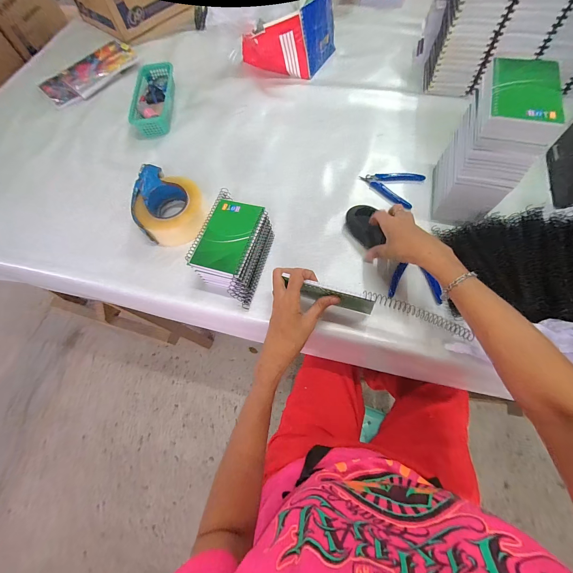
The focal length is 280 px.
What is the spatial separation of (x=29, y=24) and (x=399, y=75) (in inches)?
45.05

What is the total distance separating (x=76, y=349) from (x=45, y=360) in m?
0.12

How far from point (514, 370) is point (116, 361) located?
1.36 metres

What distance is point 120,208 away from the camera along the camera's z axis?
0.57m

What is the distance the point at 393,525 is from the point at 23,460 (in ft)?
4.66

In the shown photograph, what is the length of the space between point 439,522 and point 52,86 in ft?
3.78

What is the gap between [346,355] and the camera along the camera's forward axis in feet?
1.81

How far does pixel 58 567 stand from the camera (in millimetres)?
905

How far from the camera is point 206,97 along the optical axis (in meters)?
0.69

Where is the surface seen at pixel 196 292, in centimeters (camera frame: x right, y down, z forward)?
(-16.3, 1.1, 50.1)

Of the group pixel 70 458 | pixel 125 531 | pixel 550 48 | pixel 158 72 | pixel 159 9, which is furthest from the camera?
pixel 70 458

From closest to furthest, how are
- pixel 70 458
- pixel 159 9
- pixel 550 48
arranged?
pixel 550 48, pixel 159 9, pixel 70 458

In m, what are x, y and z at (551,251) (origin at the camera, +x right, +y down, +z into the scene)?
(0.379, -0.050, 0.394)

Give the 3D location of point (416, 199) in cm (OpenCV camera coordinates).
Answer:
(25.3, -17.0, 53.6)

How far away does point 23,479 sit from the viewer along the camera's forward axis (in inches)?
39.78

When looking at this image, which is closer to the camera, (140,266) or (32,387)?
(140,266)

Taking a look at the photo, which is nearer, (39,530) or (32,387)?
(39,530)

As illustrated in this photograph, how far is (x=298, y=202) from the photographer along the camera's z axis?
0.55 meters

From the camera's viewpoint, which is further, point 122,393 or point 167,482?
point 122,393

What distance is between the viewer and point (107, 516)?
970 mm

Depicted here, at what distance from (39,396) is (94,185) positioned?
1027 mm

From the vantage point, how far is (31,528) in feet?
3.16

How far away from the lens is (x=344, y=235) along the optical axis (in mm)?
512
